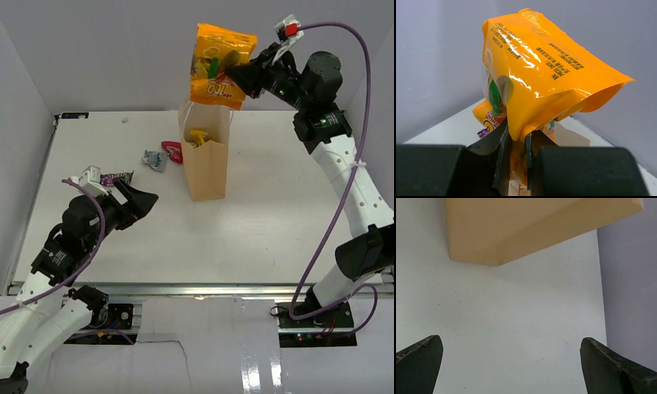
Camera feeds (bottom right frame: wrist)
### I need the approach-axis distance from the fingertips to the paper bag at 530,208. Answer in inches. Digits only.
7.6

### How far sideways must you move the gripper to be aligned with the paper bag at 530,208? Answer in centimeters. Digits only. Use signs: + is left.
-1.6

